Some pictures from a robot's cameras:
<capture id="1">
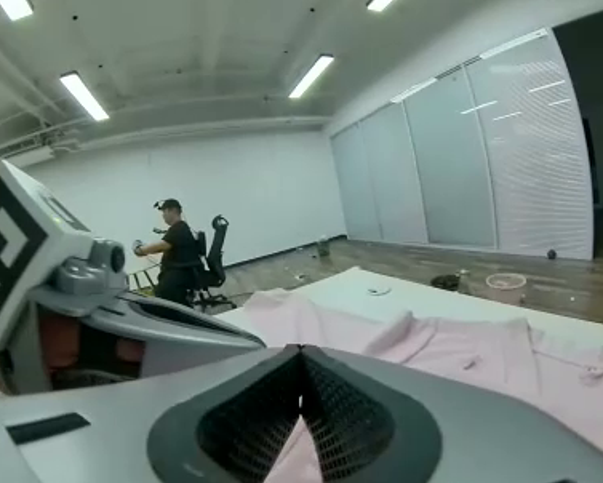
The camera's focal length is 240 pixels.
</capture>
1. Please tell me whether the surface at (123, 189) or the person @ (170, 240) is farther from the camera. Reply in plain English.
In this photo, of the surface at (123, 189) and the person @ (170, 240), the more distant one is the surface at (123, 189).
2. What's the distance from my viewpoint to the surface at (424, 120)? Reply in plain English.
The distance between the lens and the surface at (424, 120) is 2.8 meters.
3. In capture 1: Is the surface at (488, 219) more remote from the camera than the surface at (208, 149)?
no
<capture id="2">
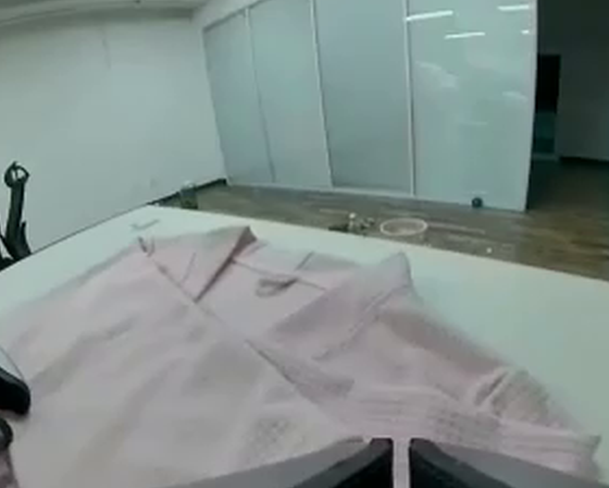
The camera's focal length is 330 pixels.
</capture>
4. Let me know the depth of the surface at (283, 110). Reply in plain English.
The photo places the surface at (283, 110) at a depth of 3.8 meters.
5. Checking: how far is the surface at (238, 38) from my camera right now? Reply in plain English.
The surface at (238, 38) has a depth from the camera of 3.8 meters.
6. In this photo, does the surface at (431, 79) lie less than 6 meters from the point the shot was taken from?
yes
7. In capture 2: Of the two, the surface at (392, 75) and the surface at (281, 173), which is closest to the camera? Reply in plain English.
In the depth comparison of the surface at (392, 75) and the surface at (281, 173), the closer one is the surface at (392, 75).
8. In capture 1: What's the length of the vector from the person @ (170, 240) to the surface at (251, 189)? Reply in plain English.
The distance from the person @ (170, 240) to the surface at (251, 189) is 2.4 meters.
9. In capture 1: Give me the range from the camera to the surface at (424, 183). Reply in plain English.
The depth of the surface at (424, 183) is 3.2 meters.
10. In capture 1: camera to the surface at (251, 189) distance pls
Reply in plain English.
The z-distance from the camera to the surface at (251, 189) is 4.1 meters.
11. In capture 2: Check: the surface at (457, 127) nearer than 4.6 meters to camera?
yes
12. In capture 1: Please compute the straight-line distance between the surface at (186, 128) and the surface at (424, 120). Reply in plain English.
The distance from the surface at (186, 128) to the surface at (424, 120) is 3.6 meters.
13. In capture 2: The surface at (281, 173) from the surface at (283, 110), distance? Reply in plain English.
As the crow flies, the surface at (281, 173) to the surface at (283, 110) is 0.8 meters.
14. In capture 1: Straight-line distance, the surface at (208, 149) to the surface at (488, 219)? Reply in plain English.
A string stretched from the surface at (208, 149) to the surface at (488, 219) would measure 4.3 meters.
